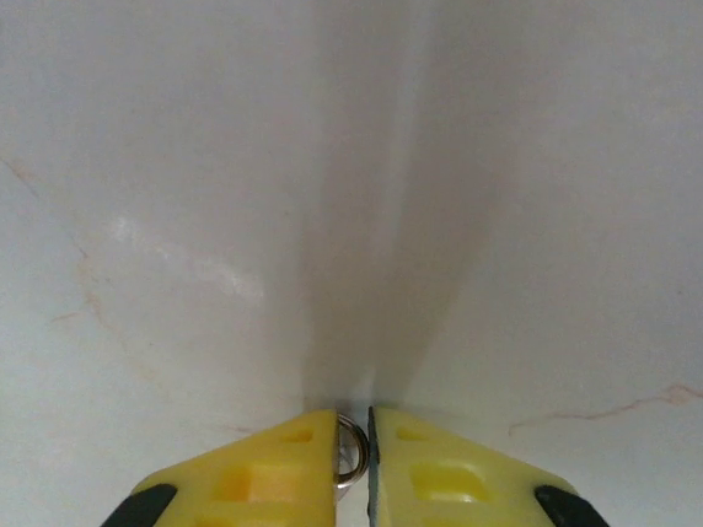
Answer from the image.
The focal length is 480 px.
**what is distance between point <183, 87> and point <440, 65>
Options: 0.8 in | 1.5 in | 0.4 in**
1.5 in

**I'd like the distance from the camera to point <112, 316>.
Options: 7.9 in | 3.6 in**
3.6 in

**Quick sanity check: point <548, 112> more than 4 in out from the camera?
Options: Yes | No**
No

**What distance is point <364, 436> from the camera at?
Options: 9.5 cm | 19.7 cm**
9.5 cm

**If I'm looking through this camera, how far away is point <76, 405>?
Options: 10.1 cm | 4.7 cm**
10.1 cm

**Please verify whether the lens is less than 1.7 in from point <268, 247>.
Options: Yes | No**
No

